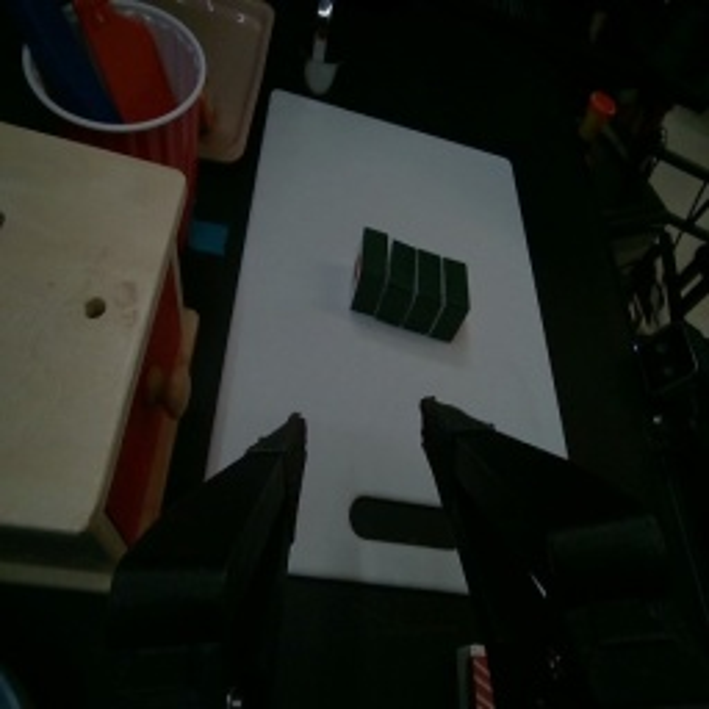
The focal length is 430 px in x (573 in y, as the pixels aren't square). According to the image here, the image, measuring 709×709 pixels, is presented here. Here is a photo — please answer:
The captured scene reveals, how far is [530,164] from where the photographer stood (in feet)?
1.670

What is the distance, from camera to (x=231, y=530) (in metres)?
0.081

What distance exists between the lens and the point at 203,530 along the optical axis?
0.266 feet

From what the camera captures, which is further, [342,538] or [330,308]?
[330,308]

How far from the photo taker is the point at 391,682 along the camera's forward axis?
25.4 centimetres

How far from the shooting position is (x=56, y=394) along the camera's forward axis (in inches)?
6.62

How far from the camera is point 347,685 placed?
0.247 metres

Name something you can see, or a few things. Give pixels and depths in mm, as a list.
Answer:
- sushi roll [416, 281]: 334 mm
- thin black stick [394, 522]: 292 mm
- white cutting board [306, 333]: 334 mm
- wooden box [81, 306]: 185 mm

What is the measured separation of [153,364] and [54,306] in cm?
6.0

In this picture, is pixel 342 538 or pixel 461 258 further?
pixel 461 258

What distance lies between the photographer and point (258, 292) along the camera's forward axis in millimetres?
338

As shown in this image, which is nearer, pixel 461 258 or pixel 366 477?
pixel 366 477

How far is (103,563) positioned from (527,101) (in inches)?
23.90

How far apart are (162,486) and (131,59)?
205mm

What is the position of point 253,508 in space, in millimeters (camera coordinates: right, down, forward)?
(-19, 23, 88)

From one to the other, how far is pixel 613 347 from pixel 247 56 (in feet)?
1.428

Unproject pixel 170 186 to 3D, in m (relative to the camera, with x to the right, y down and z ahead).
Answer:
(-0.092, -0.067, 0.223)

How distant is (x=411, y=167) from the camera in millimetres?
448
